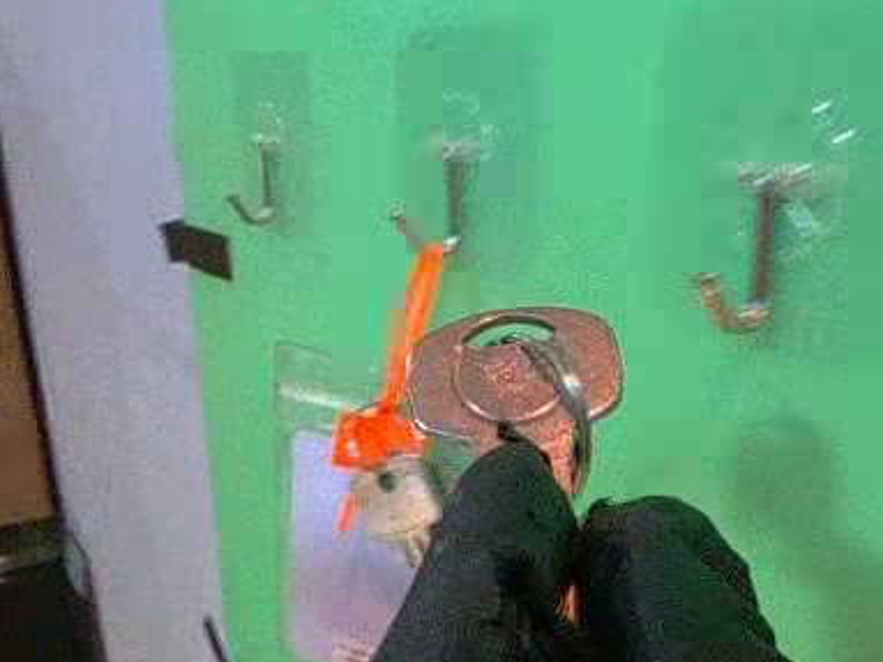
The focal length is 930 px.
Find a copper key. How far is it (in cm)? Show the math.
Pixel: (471, 386)
Opposite edges: (426, 339), (607, 413)
Apparent size = sqrt((607 - 426)^2 + (413 - 339)^2) = 196 px
Physical size ≈ 2.6 cm
Depth = focal length * physical size / apparent size = 930 * 2.6 / 196 = 12.3 cm
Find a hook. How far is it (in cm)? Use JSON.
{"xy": [266, 144], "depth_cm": 28.7}
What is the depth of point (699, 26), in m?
0.15
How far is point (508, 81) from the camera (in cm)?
19.6
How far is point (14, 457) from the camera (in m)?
0.71
